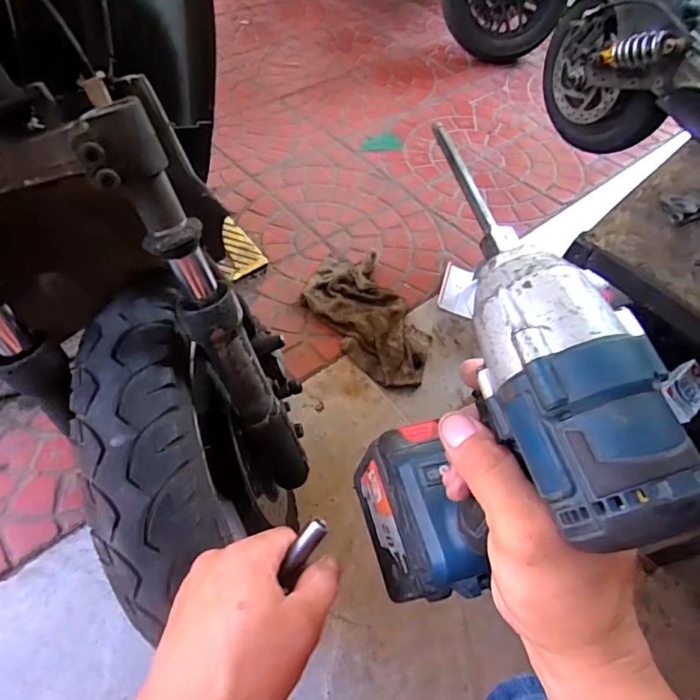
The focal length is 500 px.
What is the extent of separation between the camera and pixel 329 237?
1013mm

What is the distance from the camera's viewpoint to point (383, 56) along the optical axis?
1.492m

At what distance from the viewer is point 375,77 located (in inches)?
56.08

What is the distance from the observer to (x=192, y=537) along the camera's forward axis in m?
0.345

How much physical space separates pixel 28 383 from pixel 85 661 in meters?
0.398

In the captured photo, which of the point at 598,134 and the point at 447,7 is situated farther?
the point at 447,7

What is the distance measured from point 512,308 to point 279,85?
1.422 metres

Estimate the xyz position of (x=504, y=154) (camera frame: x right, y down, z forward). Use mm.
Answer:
(394, -502, 1287)

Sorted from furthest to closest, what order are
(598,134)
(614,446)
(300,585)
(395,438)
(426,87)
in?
(426,87), (598,134), (395,438), (300,585), (614,446)

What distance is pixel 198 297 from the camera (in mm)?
377

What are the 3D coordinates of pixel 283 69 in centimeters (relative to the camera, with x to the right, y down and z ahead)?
(-18.9, -80.0, 143.2)

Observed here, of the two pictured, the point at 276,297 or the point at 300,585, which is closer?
the point at 300,585

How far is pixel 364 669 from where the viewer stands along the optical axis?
0.609 metres

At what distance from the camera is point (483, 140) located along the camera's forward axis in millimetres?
1273

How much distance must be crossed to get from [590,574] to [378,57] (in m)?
1.596

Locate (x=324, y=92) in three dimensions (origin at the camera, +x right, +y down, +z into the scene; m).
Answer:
(-0.067, -0.684, 1.336)

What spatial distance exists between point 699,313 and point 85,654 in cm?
76.3

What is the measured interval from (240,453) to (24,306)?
26.6cm

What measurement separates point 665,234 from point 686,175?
121mm

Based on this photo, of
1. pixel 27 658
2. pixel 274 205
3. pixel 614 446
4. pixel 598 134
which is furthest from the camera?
pixel 274 205

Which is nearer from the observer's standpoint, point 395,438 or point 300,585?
point 300,585

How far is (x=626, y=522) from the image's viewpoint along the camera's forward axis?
0.169 metres

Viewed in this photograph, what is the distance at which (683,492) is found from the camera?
0.549 ft
